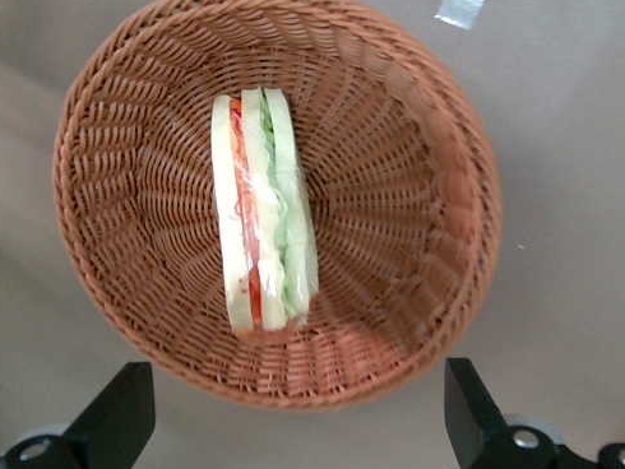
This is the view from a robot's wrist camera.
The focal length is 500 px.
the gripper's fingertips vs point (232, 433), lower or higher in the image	higher
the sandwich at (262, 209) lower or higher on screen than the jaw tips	higher
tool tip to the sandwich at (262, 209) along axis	12 centimetres
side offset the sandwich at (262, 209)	left 3 centimetres
